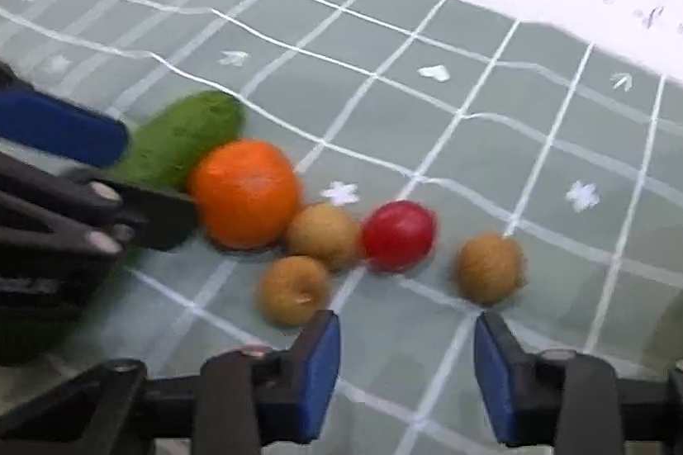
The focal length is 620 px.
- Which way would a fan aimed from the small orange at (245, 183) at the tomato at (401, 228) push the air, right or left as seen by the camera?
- Right
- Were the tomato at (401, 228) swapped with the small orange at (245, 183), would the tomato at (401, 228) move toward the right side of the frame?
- No
